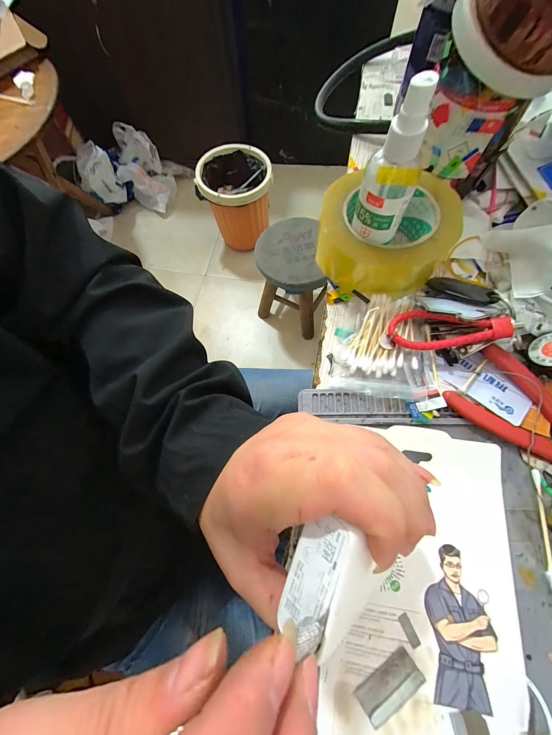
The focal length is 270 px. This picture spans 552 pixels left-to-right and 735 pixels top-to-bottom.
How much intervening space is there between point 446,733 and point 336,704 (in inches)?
2.41

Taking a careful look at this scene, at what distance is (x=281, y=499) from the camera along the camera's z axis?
0.110m

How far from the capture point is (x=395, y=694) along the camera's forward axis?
0.160 metres

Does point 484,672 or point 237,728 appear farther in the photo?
point 484,672

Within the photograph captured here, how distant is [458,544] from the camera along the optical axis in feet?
0.607

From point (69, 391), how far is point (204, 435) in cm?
13.0

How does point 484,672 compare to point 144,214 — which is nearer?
point 484,672

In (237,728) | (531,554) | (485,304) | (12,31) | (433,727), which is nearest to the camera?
(237,728)

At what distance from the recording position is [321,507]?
0.101 meters

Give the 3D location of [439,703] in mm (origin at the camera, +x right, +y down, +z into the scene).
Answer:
(95, 196, 158)

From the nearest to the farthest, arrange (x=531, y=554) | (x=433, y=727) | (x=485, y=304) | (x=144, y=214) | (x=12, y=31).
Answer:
1. (x=433, y=727)
2. (x=531, y=554)
3. (x=485, y=304)
4. (x=12, y=31)
5. (x=144, y=214)

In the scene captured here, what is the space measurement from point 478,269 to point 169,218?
144.0 cm

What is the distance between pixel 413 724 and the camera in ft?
0.511

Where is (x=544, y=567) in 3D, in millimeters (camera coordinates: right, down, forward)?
(182, 136, 184)

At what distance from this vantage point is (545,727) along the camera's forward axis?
159mm

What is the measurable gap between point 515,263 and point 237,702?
1.137 feet

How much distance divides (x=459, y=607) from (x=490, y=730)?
0.056 meters

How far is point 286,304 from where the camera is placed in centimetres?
103.6

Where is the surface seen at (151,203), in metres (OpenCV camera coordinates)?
(-0.588, -0.779, 1.288)

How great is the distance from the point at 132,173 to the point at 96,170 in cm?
13.9

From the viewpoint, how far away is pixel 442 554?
0.601 feet

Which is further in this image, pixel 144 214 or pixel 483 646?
pixel 144 214

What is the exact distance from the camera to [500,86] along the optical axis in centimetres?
20.8
